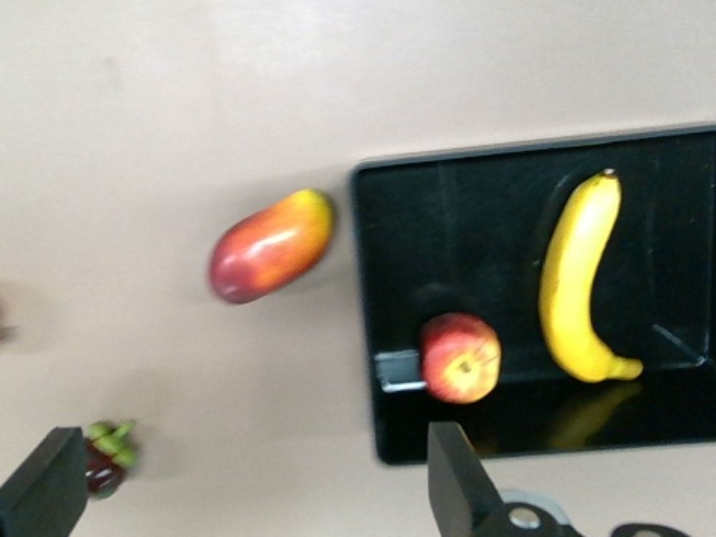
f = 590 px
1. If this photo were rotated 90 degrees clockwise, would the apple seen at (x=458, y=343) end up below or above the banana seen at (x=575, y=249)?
above
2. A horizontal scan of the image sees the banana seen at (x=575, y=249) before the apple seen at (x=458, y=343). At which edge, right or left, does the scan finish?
left
